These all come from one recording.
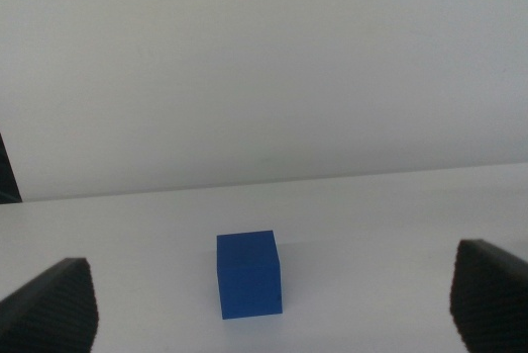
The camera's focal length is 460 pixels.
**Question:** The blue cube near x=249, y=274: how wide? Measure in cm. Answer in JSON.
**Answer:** {"result_cm": 5}

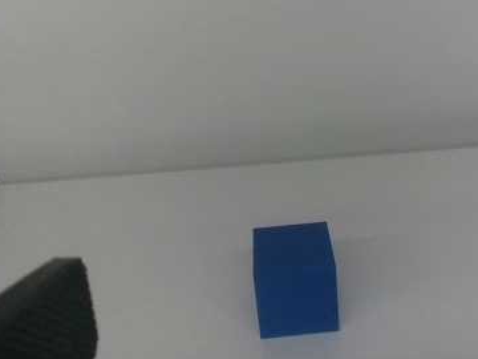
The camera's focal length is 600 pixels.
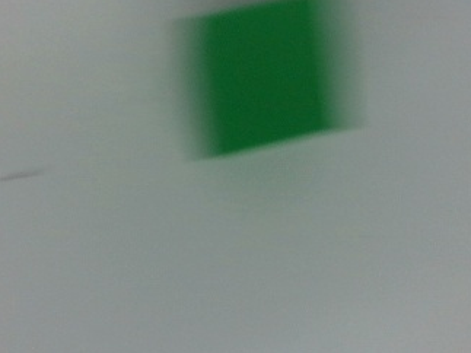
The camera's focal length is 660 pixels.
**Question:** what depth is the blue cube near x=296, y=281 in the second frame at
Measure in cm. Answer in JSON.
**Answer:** {"result_cm": 35}

